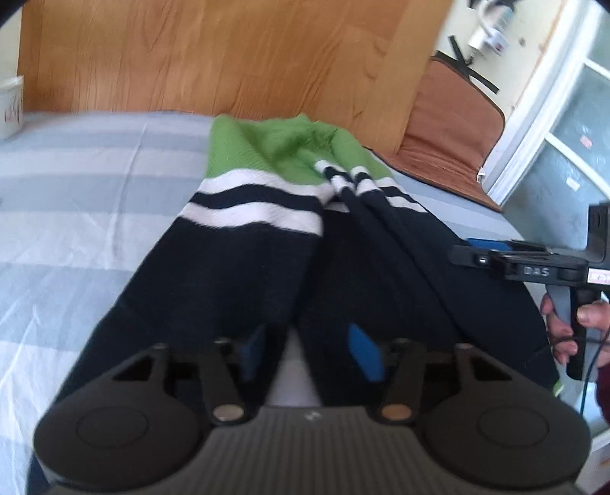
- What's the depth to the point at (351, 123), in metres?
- Close to 0.449 m.
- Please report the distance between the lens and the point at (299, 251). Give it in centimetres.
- 18.1 cm from the camera.
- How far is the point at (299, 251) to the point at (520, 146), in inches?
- Estimated: 28.1 in.
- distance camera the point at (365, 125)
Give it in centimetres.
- Roughly 45.4 cm.
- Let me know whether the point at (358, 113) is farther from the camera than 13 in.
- Yes.
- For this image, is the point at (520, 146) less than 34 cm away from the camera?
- No.
